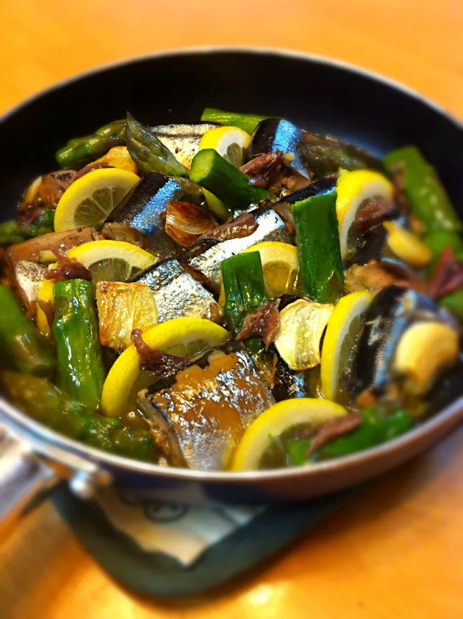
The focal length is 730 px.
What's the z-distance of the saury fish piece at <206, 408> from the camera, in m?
0.28 m, roughly.
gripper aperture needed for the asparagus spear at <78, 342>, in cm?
The asparagus spear at <78, 342>: about 2 cm.
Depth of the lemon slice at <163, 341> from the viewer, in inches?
11 in.
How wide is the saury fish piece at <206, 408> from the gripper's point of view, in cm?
3 cm
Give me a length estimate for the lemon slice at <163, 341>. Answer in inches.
About 2 in.
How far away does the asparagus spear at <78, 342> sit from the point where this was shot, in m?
Looks like 0.30 m.
